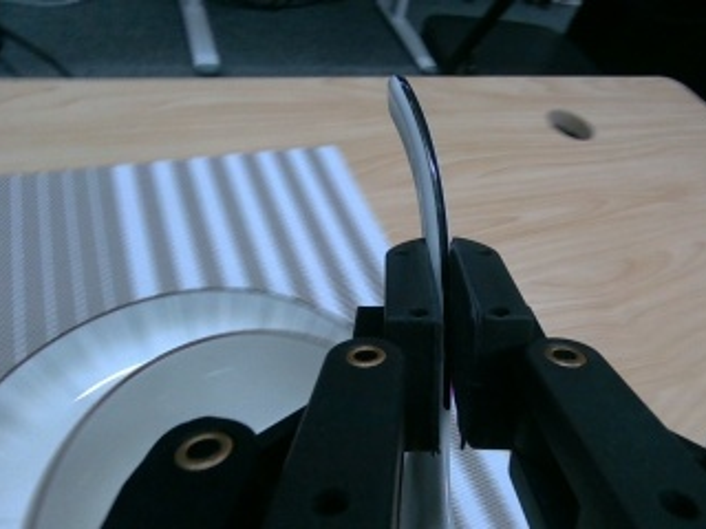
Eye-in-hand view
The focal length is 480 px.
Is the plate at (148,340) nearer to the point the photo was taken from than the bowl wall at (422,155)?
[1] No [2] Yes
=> [1] No
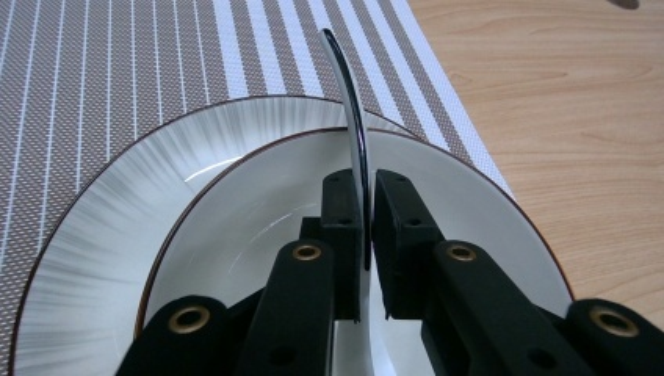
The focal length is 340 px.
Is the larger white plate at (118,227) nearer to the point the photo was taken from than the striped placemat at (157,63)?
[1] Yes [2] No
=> [1] Yes
